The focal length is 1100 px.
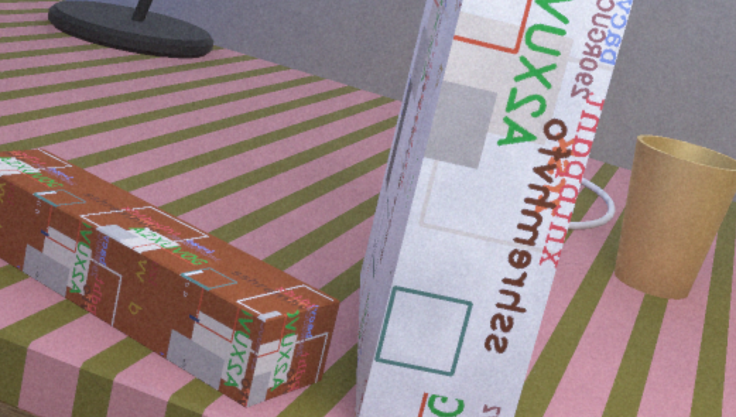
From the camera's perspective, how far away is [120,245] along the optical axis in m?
0.47

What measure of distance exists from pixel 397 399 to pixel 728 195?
328mm

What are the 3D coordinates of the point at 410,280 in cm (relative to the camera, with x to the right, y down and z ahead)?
(1.6, 2.7, 41.2)

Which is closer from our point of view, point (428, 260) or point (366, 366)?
point (428, 260)

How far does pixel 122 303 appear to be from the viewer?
0.47 m

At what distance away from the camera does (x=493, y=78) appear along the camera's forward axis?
0.39 metres

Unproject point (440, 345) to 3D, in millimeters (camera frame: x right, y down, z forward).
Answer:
(28, 52, 419)

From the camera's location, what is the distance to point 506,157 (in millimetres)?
398

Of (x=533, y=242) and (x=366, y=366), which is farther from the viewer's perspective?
(x=366, y=366)

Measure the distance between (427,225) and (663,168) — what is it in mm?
300

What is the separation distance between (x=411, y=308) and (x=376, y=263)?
0.307 feet

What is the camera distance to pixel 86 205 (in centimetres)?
49.8

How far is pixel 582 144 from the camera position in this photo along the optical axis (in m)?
0.40

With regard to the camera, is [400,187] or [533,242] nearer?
[533,242]

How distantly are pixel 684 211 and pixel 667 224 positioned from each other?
13mm

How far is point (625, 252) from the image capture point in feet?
2.27

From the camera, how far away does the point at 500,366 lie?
422 millimetres
